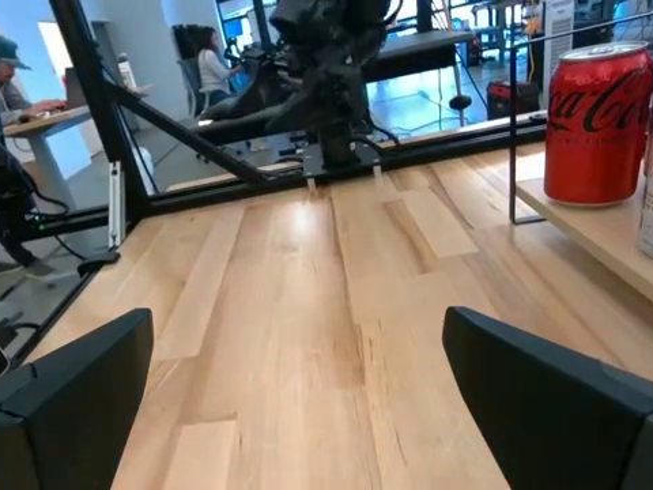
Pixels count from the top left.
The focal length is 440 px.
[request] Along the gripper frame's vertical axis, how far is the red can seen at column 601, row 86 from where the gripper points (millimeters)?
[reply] up by 53 mm
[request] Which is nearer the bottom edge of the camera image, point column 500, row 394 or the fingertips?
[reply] point column 500, row 394
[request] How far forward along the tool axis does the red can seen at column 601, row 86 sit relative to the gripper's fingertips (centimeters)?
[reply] 24.9 cm
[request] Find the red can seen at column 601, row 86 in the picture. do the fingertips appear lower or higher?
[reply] lower
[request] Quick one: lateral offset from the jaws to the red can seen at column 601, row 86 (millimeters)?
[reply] right by 241 mm
